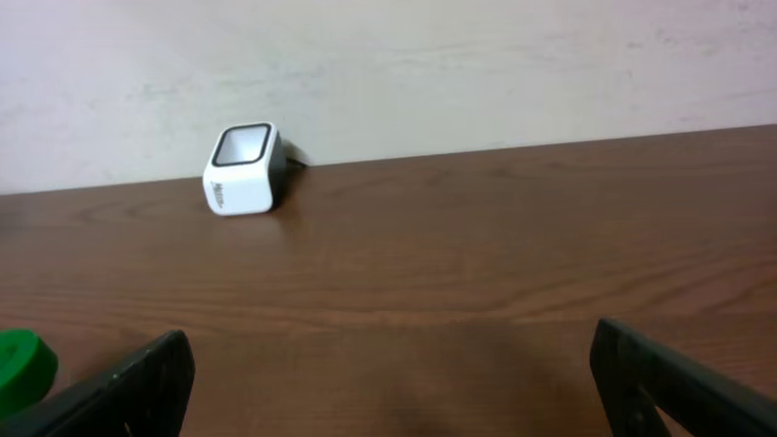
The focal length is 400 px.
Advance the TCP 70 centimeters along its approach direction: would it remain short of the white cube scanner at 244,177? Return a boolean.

False

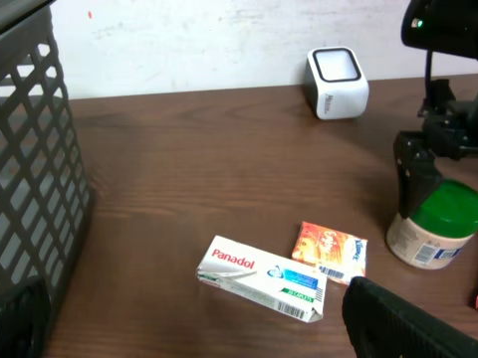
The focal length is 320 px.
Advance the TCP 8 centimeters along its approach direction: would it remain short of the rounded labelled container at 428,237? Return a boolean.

True

